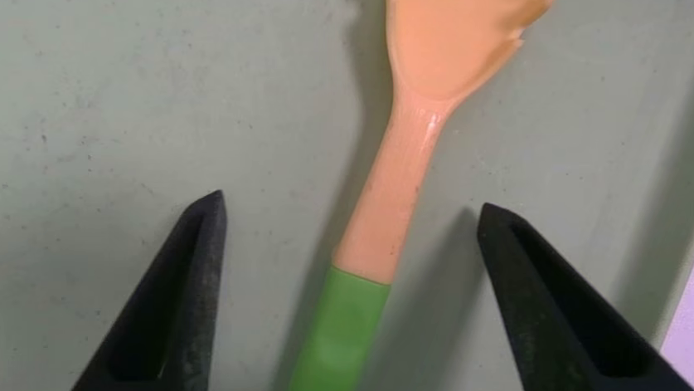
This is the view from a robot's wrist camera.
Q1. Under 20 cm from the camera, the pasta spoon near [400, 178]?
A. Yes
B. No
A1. A

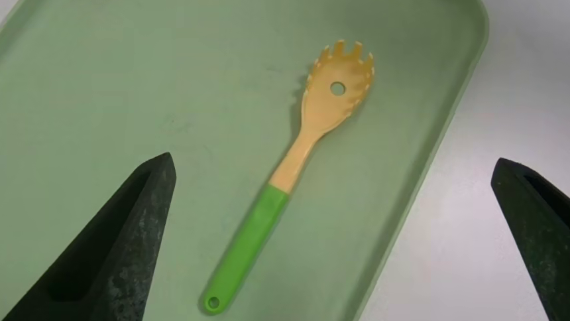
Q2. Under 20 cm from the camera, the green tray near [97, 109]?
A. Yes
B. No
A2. B

